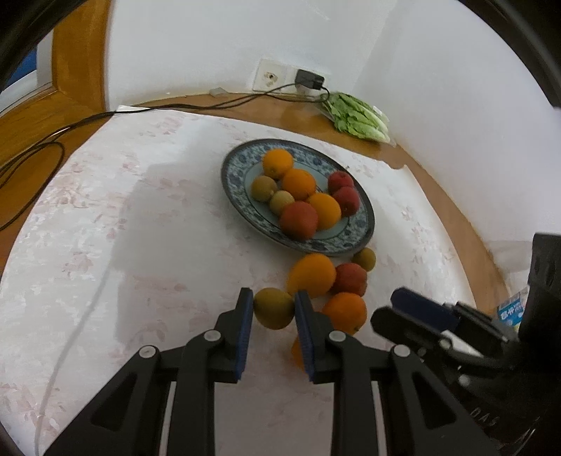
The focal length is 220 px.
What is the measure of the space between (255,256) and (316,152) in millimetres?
184

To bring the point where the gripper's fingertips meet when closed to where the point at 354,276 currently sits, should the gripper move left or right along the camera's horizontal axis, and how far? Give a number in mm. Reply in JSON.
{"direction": "right", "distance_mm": 65}

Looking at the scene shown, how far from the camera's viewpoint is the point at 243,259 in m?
0.170

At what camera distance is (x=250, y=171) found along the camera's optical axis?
0.227 metres

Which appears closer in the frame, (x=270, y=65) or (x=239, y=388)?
(x=239, y=388)

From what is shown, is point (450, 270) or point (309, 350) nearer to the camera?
point (309, 350)

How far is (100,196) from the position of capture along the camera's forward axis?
0.516ft

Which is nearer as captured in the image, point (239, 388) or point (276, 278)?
point (239, 388)

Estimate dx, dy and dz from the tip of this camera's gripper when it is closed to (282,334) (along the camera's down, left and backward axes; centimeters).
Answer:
(3.3, -0.8, -1.3)

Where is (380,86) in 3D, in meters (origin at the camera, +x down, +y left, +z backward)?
(-0.517, -0.370, -0.517)

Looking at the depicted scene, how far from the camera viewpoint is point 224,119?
311 mm

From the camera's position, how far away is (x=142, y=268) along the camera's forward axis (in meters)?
0.138

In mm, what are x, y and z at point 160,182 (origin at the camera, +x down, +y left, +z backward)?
(-57, 110, -189)

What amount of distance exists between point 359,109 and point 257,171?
38.1cm

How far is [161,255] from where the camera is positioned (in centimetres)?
14.9

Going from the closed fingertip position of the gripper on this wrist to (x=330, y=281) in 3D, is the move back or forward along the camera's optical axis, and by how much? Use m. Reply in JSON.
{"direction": "forward", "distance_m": 0.020}

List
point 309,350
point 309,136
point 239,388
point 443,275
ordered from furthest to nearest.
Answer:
1. point 309,136
2. point 443,275
3. point 239,388
4. point 309,350

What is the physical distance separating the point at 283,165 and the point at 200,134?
14.0cm

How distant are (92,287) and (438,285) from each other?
14.98 inches

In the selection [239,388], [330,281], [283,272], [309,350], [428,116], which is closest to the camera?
[309,350]

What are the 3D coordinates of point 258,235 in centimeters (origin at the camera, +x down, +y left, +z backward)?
(-0.4, 1.1, -18.7)

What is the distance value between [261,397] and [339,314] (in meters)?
0.076

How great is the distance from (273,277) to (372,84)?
2.480 feet

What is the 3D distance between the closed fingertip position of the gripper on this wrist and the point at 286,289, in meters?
0.030

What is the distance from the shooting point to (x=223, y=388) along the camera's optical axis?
4.34 inches

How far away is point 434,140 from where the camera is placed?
1.547 feet

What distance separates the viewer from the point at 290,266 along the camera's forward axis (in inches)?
7.06
